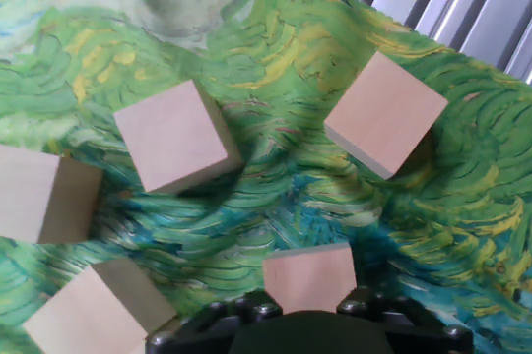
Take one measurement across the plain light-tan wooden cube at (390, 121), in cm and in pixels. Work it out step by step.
Actual size ≈ 5.9 cm
Edges: (348, 89), (418, 142)
Size in the image = √((418 - 348)² + (142 - 89)²) = 88 px
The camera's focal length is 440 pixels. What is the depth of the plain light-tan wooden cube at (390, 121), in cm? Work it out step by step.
Depth = focal length × actual size / size in the image = 440 × 5.9 / 88 = 29.5 cm
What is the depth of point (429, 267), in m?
0.333
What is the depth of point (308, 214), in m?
0.341
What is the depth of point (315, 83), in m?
0.340
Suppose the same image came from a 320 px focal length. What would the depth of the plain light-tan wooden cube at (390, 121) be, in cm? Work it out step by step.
Depth = focal length × actual size / size in the image = 320 × 5.9 / 88 = 21.5 cm
